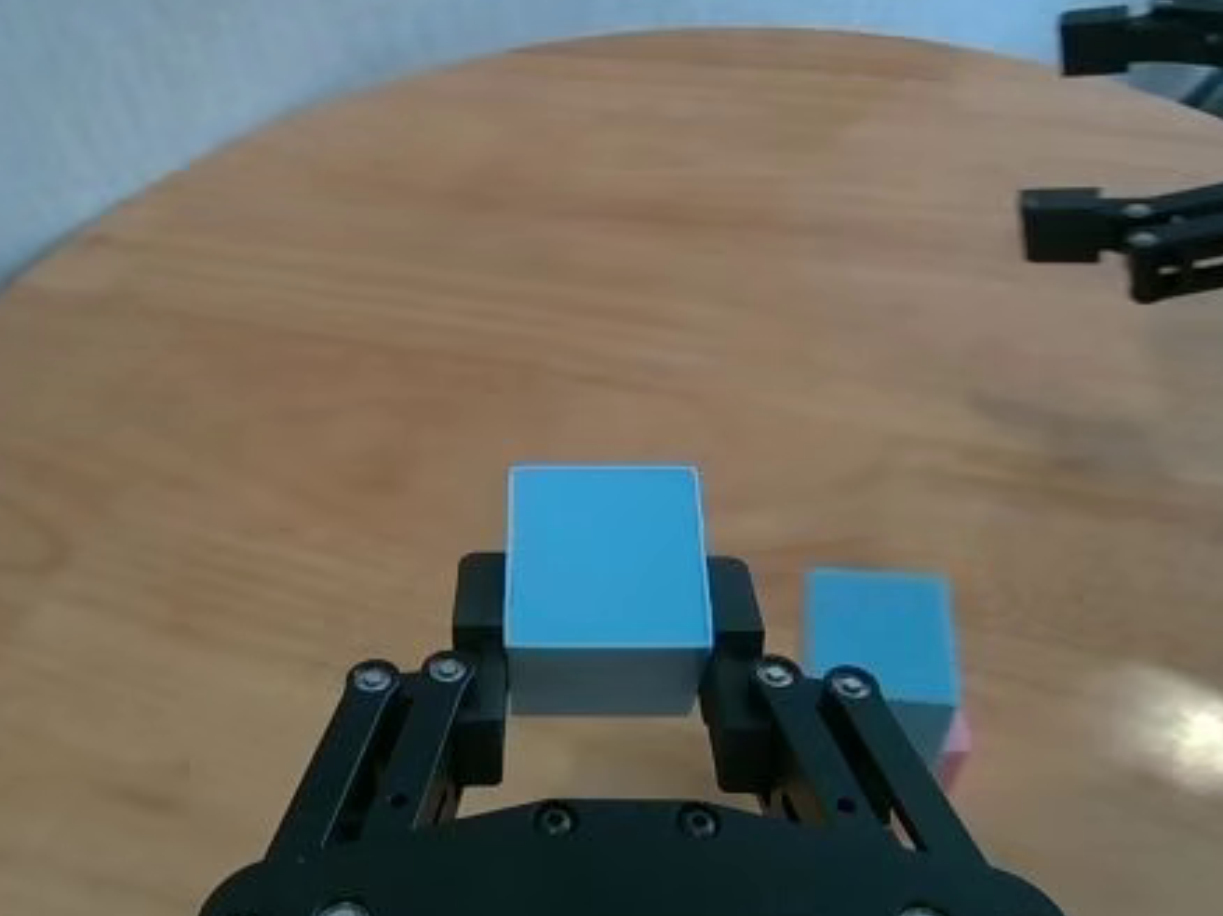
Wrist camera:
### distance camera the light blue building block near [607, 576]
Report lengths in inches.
6.4 in

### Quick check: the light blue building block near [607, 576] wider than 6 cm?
no

